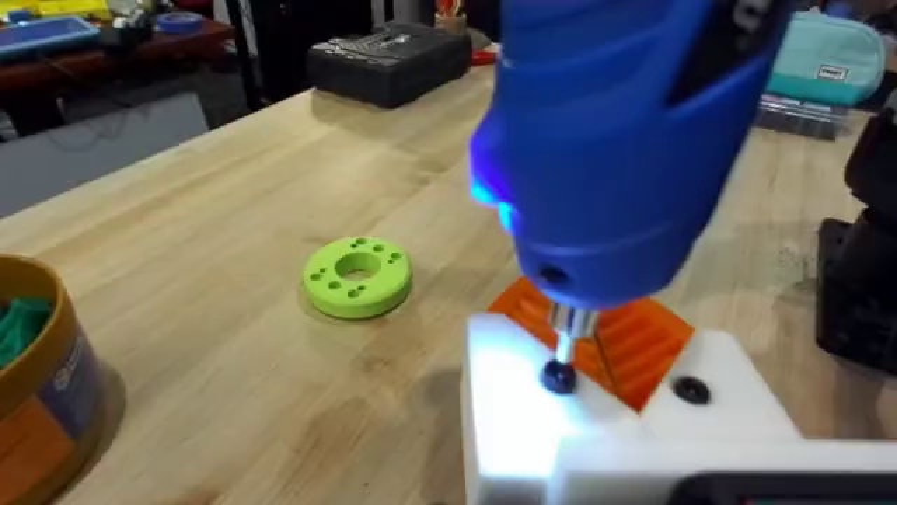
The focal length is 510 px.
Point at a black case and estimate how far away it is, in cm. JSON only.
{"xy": [386, 59], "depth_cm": 72.6}
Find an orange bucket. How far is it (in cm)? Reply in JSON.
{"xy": [35, 393], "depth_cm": 25.0}
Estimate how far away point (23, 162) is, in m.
1.244
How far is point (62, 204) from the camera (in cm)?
52.5
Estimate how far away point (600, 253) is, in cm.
11.3
